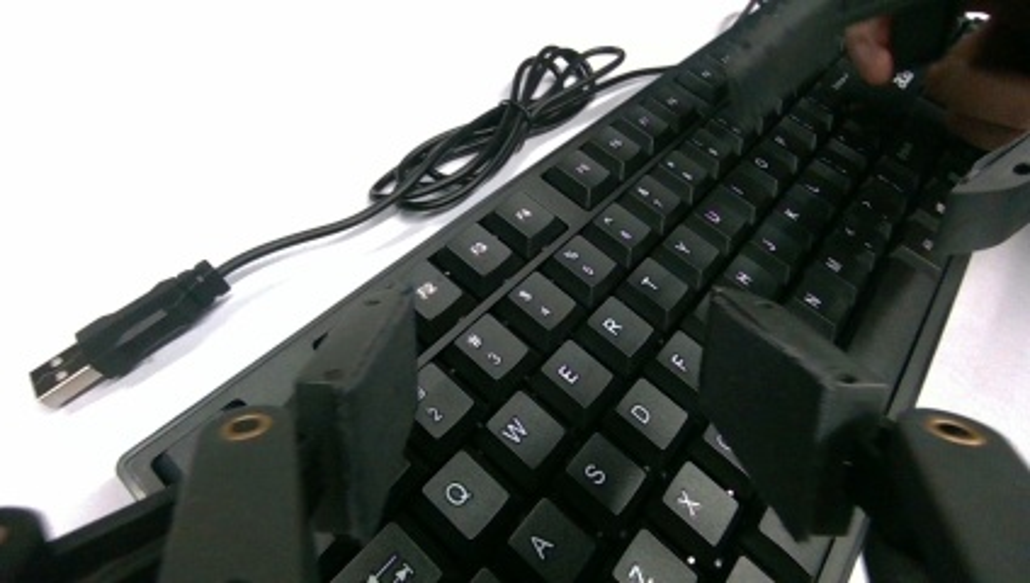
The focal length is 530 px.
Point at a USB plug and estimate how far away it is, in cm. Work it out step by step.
Position in the image: (122, 336)
Endpoints: (114, 313), (142, 356)
Apparent span = sqrt((142 - 114)^2 + (356 - 313)^2) = 51 px
True span ≈ 1.2 cm
Distance = focal length * true span / apparent span = 530 * 1.2 / 51 = 12.5 cm
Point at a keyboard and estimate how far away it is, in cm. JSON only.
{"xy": [574, 479], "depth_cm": 11.2}
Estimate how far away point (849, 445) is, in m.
0.066
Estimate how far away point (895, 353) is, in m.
0.149
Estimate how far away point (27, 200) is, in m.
0.156
